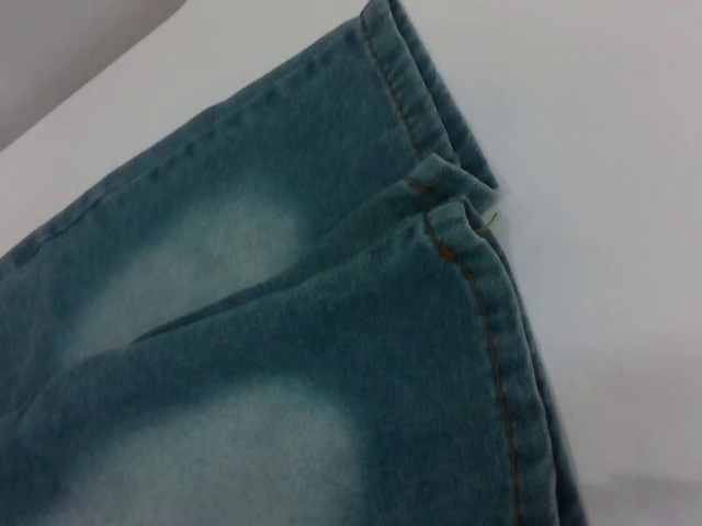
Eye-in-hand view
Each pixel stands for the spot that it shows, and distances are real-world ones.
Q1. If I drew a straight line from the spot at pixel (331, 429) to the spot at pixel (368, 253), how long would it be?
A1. About 7.4 cm, straight-line.

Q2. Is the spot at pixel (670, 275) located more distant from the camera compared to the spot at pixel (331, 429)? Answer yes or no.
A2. No

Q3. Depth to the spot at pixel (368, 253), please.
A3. 27.2 cm, roughly.

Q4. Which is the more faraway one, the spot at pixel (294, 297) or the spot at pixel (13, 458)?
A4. That would be the spot at pixel (13, 458).

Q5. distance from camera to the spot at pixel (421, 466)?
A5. The spot at pixel (421, 466) sits about 25.0 cm away.

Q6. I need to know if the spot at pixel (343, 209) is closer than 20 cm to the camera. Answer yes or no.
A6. No

